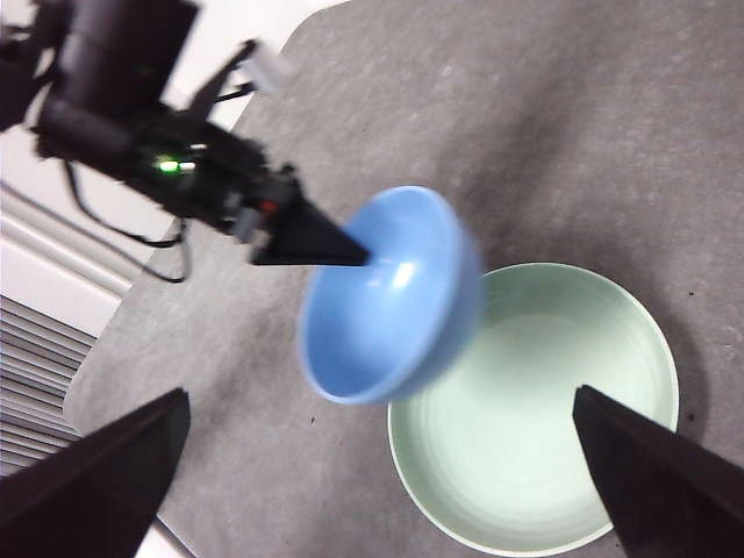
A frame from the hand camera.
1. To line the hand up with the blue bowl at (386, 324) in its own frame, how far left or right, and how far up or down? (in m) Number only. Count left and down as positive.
[-0.003, +0.094]
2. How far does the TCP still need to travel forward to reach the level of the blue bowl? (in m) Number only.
0.231
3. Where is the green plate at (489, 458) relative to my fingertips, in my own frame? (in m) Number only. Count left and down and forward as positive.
[-0.074, +0.175, +0.188]
